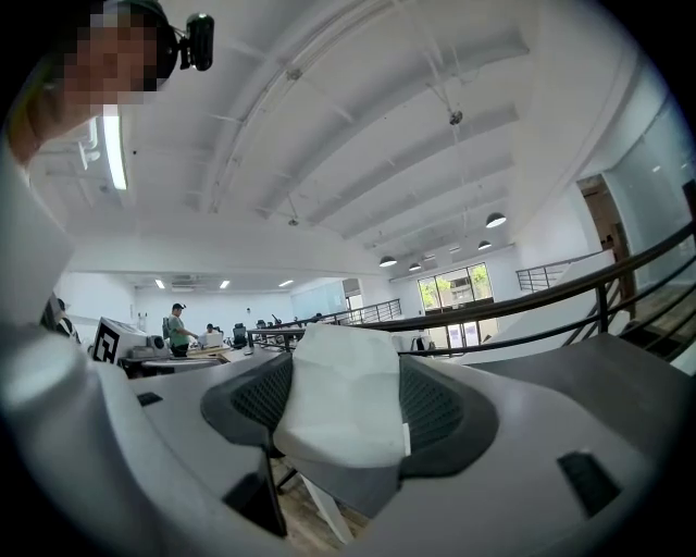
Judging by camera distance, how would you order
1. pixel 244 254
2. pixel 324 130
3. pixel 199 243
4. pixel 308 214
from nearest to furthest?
pixel 324 130 → pixel 199 243 → pixel 244 254 → pixel 308 214

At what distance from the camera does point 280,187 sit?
10.242ft

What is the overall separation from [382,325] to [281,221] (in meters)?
4.112

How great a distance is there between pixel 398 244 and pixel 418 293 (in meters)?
2.318

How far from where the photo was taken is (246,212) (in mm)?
3489

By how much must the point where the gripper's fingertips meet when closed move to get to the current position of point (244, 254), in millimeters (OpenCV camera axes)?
(-2288, -588, 3223)

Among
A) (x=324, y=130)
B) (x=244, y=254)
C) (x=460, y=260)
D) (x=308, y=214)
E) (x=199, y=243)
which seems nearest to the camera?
(x=324, y=130)

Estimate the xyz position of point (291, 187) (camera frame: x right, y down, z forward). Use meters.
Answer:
(-1.107, -1.837, 3.015)

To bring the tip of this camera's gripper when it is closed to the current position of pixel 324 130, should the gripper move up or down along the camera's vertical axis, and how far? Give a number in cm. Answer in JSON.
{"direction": "up", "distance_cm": 241.1}

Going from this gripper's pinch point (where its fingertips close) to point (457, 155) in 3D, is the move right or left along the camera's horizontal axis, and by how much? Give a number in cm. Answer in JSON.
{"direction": "right", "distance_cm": 249.6}

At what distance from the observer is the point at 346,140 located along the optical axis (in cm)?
214.7

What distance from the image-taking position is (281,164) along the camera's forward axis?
256.7 cm

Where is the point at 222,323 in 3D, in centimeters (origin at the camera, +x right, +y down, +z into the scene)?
(-511.4, 189.3, 572.0)

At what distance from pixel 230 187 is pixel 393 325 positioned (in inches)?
132.16

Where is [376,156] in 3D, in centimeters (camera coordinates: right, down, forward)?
(61.5, -246.4, 285.5)

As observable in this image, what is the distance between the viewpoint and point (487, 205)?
13.849 feet

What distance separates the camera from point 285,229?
14.054 ft

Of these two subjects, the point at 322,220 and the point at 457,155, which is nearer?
the point at 457,155

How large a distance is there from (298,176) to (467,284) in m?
7.310

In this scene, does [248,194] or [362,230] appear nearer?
[248,194]

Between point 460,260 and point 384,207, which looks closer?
point 384,207

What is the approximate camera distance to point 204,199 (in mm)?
2381

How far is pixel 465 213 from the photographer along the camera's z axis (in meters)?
4.830

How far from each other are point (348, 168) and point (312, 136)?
3.593ft

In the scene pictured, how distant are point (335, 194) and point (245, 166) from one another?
2173 mm

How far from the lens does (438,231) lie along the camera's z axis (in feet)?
19.754

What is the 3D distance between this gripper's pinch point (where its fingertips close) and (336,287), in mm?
6228
